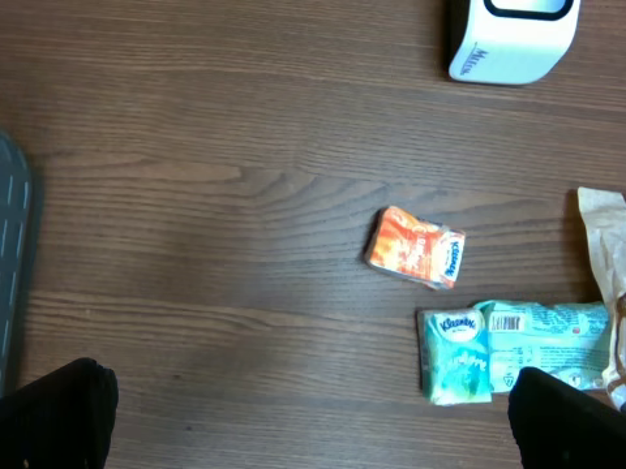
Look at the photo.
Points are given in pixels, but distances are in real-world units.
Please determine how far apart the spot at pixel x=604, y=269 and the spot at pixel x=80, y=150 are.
18.2 in.

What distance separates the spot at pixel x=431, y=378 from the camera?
13.9 in.

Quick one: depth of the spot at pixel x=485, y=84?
15.8 in.

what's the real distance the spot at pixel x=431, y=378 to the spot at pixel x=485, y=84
10.8 in.

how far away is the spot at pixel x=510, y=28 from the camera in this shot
13.2 in.

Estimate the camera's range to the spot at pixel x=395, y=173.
15.2 in.

